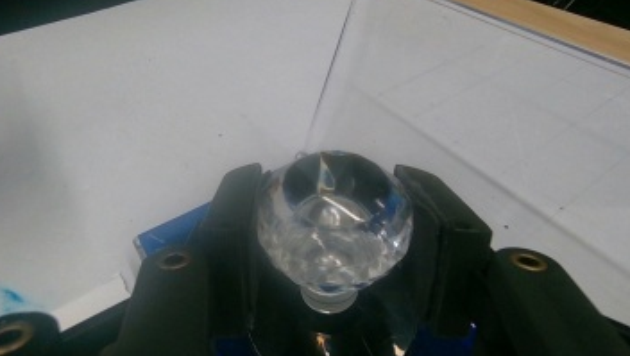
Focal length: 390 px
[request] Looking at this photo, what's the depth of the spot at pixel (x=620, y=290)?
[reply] 15 centimeters.
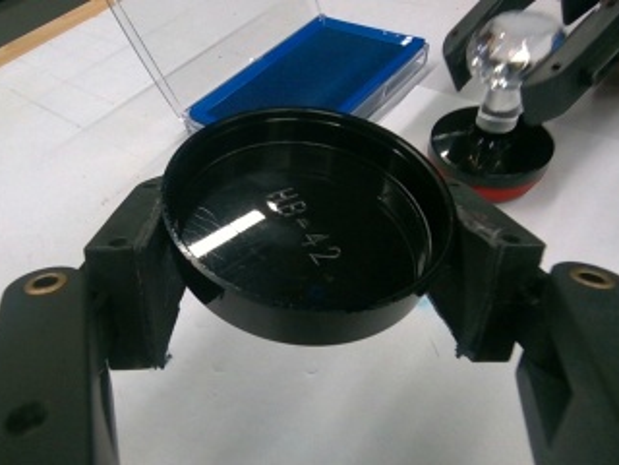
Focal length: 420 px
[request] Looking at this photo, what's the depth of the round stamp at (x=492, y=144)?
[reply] 19 centimeters.
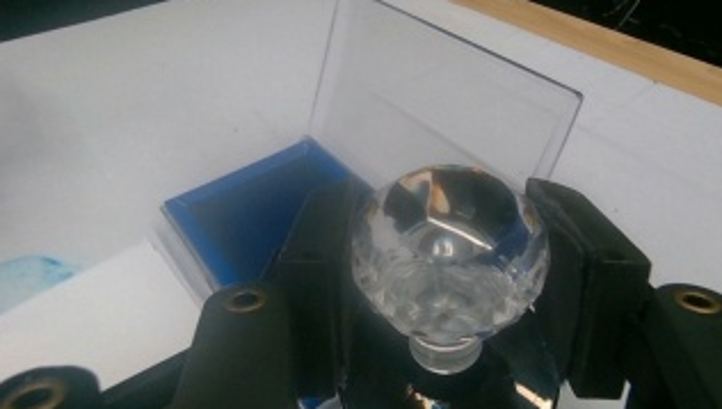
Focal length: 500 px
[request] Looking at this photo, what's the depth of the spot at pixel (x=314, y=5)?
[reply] 47 centimeters.
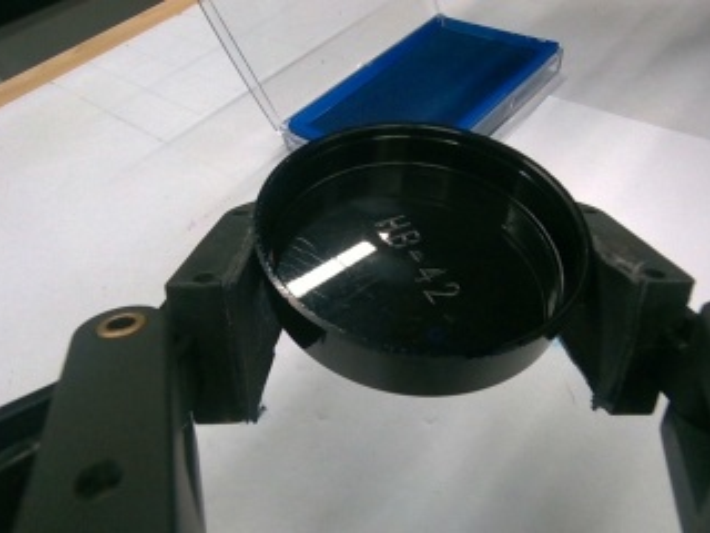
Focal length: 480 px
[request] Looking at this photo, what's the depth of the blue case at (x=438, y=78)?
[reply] 26 centimeters.
